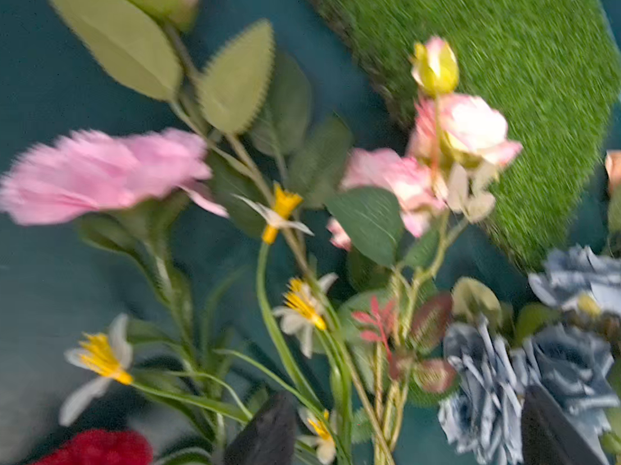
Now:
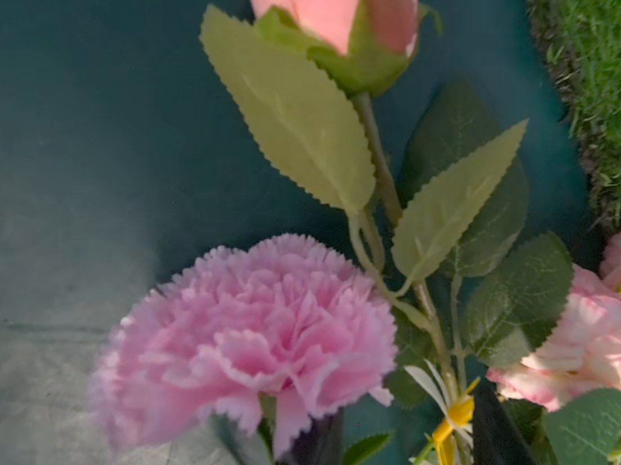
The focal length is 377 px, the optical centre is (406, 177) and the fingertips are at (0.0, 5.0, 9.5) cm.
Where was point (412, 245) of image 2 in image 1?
[215, 106]
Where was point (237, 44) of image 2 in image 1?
out of view
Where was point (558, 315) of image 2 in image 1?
[346, 160]
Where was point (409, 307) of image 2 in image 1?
[227, 154]
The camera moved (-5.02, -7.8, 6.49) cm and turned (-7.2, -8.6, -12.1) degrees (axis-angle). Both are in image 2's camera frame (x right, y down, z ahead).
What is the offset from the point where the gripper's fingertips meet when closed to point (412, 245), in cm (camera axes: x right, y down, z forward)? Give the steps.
Match in image 1: (215, 106)
Lens distortion: small
With the camera's turn undone = (215, 106) rotated by (7.2, 8.6, 12.1) degrees = (299, 29)
Shift in y = 29 - 245 = -216 px
Pixels from centre = 29 - 177 = -148 px
Depth = (focal length * move down - pixels from centre * move ahead) / shift = (377 * (-7.8) - (-148) * 6.49) / (-216) = (-2940.6 - (-960.52)) / (-216) = -1980.08 / (-216) = 9.2 cm
Right of the camera ≈ 0.1 cm
Down from the camera ≈ 1.5 cm
Offset = (right, down, depth) - fingertips = (0.1, 1.5, 9.2) - (0.0, 5.0, 9.5) = (0.1, -3.5, -0.3) cm
Would closing now pinch that exact spot? no
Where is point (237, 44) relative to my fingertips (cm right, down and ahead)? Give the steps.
Match in image 1: out of view, so can't triangulate
Depth ≈ 8.8 cm
Right of the camera ≈ -3.9 cm
Down from the camera ≈ -2.9 cm
Offset = (right, down, depth) - fingertips = (-3.9, -2.9, 8.8) - (0.0, 5.0, 9.5) = (-3.9, -7.9, -0.7) cm
Would closing now pinch that exact spot? no
